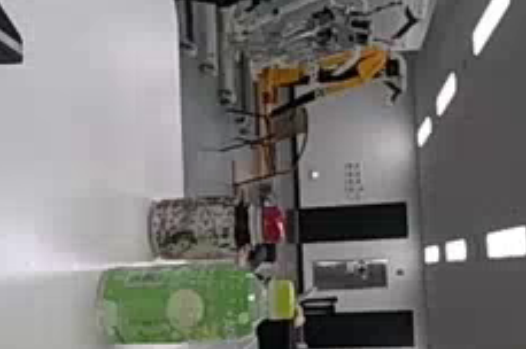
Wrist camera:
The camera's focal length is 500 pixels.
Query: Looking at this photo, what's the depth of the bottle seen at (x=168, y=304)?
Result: Close to 37.9 cm.
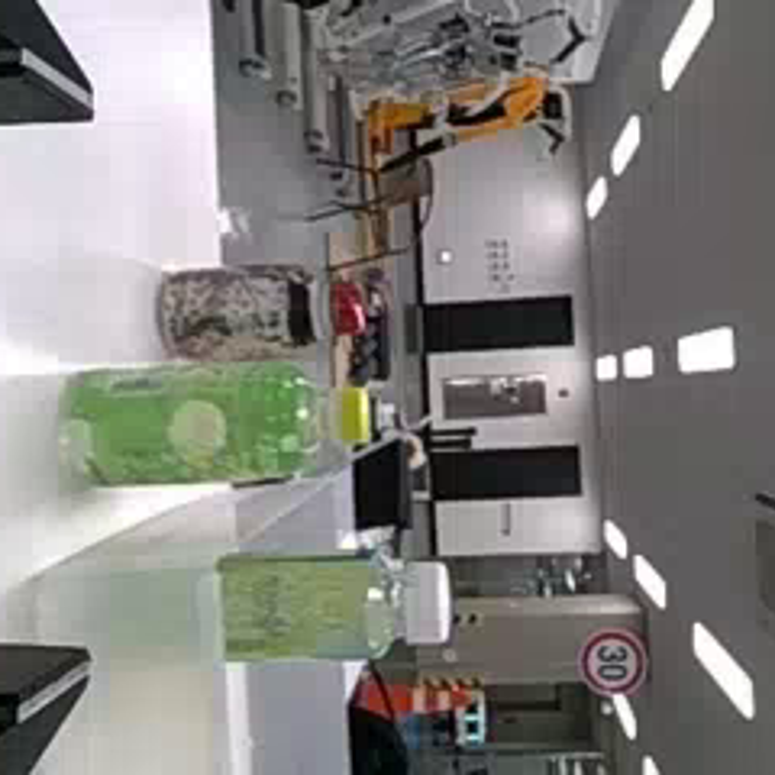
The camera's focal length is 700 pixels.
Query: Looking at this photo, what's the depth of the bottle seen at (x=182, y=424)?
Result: Close to 34.5 cm.
